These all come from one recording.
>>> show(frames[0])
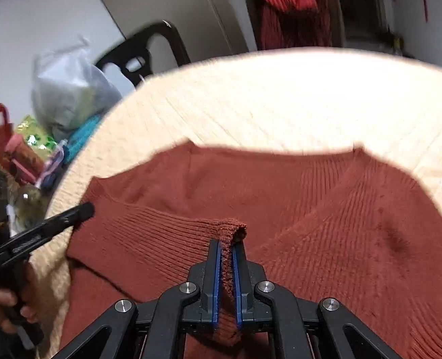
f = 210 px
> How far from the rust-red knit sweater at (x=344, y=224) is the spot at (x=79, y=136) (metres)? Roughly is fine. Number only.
0.70
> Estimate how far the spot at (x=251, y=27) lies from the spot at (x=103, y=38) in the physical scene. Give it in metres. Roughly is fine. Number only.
0.74
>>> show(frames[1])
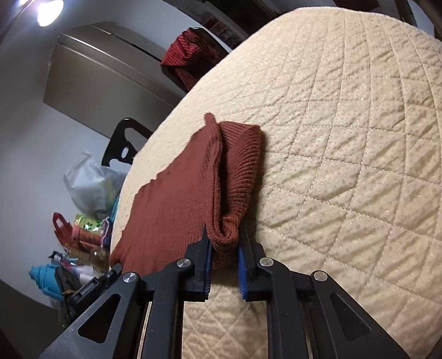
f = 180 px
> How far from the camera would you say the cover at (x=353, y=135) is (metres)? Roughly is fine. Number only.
0.10
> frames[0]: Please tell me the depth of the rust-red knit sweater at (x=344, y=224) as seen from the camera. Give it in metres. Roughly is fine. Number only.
0.12
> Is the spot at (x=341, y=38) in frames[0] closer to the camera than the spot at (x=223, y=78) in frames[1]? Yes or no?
no
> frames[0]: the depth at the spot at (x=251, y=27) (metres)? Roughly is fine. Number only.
0.74
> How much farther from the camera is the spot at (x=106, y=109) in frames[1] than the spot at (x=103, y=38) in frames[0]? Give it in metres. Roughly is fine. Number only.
0.22
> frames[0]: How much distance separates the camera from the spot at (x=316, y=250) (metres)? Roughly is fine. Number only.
0.12
